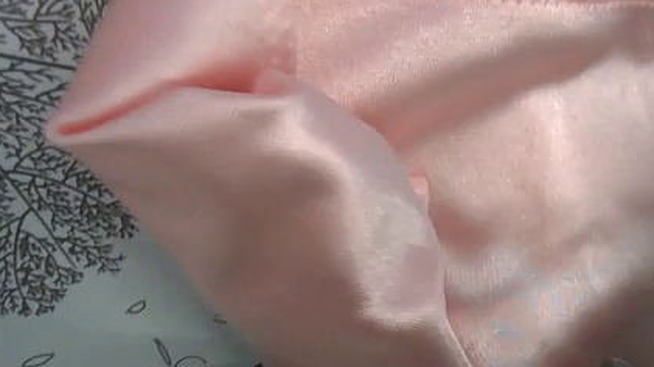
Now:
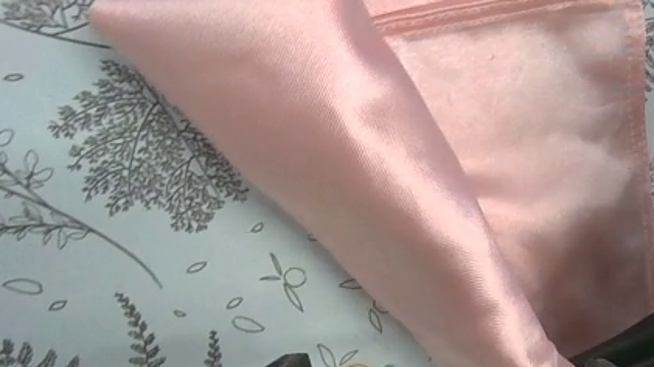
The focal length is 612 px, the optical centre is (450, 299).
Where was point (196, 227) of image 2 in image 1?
[36, 309]
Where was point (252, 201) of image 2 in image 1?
[129, 272]
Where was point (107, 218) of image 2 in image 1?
out of view
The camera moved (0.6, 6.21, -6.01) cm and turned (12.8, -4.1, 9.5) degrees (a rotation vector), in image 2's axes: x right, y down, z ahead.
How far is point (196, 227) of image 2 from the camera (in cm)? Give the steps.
Same point in image 1: (36, 309)
Lens distortion: small
Corrected for the turn = (36, 309) rotated by (-12.8, 4.1, -9.5) degrees = (100, 510)
Parallax in y = 510 - 227 = 283 px
Pixels from centre = 510 - 299 = 211 px
Depth = (focal length · move down - pixels from centre · move ahead) / parallax = (612 · 6.21 - 211 · (-6.01)) / 283 = (3800.52 - (-1268.11)) / 283 = 5068.63 / 283 = 17.9 cm
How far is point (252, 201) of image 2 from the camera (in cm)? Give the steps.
Same point in image 1: (129, 272)
Lens distortion: small
Corrected for the turn = (129, 272) rotated by (-12.8, 4.1, -9.5) degrees = (187, 458)
Parallax in y = 458 - 201 = 257 px
Pixels from centre = 458 - 299 = 159 px
Depth = (focal length · move down - pixels from centre · move ahead) / parallax = (612 · 6.21 - 159 · (-6.01)) / 257 = (3800.52 - (-955.59)) / 257 = 4756.11 / 257 = 18.5 cm
